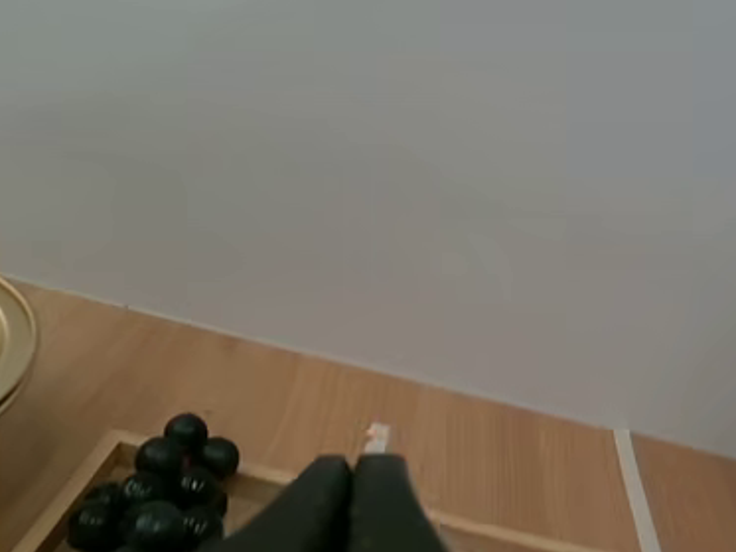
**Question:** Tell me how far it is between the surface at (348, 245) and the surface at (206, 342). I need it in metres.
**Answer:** Roughly 0.116m in a straight line.

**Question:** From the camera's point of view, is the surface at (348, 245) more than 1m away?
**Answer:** No

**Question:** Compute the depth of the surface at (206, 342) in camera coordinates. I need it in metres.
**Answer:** The depth is 0.521m.

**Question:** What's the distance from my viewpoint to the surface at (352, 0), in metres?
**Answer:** 0.432m.

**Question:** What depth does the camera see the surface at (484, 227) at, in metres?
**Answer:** Approximately 0.478m.

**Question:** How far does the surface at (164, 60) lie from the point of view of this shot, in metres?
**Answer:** It's about 0.463m away.

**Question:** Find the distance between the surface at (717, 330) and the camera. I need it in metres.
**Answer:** That's 0.482m.

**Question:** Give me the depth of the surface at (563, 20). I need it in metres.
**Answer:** I'd say 0.420m.

